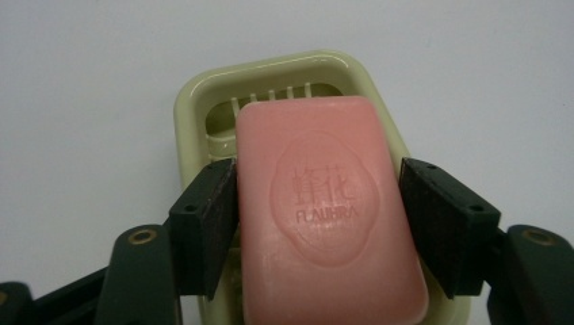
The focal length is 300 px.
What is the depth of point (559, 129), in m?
0.157
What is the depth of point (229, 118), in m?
0.140
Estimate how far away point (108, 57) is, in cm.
17.1
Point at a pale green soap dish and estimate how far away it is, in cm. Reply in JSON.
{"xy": [317, 73], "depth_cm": 13.7}
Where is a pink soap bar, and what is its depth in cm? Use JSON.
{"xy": [332, 272], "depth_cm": 7.3}
